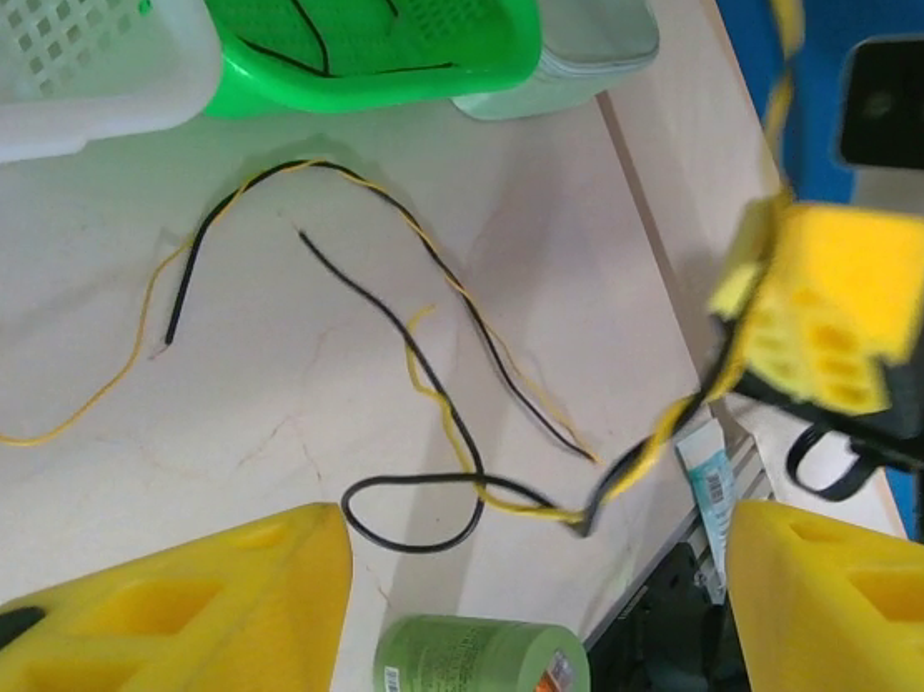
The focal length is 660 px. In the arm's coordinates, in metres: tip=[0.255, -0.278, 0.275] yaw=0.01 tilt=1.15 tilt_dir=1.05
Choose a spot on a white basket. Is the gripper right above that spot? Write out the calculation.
White basket: pixel (105, 42)
Where the gripper would land: (37, 586)
Gap right in the image ≈ -0.049 m (measured parallel to the ground, though from here the point appears right of the landing spot)
Gap up in the image ≈ 0.196 m
Image right, in the arm's axes = (cos(yaw), sin(yaw)) = (cos(0.01), sin(0.01)) = (1.000, 0.010)
Image up, in the arm's axes = (-sin(yaw), cos(yaw)) = (-0.010, 1.000)
Move = gap right × image right + gap up × image up = -0.049 × (1.000, 0.010) + 0.196 × (-0.010, 1.000) = (-0.051, 0.196) m
Target = tip + move = (0.255, -0.278) + (-0.051, 0.196) = (0.204, -0.082) m
Distance to move = √((-0.051)² + 0.196²) = 0.203 m
Lined up (within 0.02 m)? 0.203 ≥ 0.02, so no
